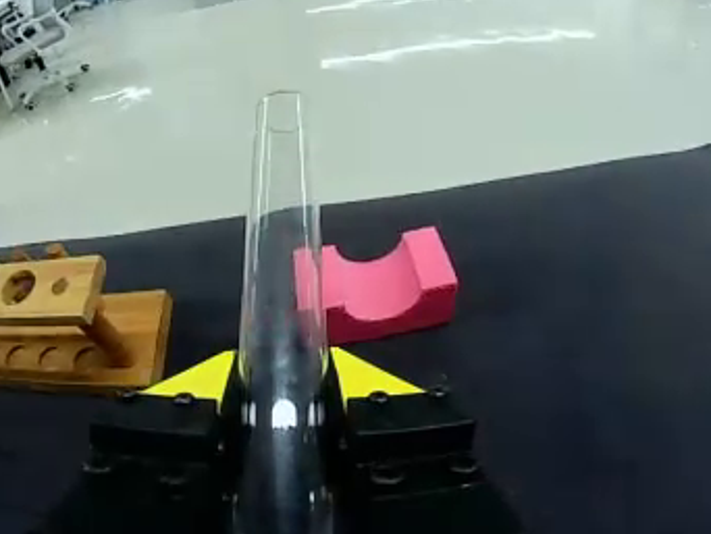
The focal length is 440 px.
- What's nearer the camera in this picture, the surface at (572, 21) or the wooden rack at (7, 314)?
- the wooden rack at (7, 314)
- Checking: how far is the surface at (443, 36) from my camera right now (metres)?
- Roughly 2.32m.
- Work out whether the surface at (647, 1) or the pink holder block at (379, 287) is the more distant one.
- Looks like the surface at (647, 1).
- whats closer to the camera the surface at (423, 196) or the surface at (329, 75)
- The surface at (423, 196) is nearer.
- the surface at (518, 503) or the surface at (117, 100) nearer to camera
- the surface at (518, 503)
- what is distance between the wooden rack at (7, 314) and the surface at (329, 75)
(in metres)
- ~2.18m
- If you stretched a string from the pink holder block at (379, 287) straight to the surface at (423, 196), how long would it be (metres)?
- I get 0.10m.
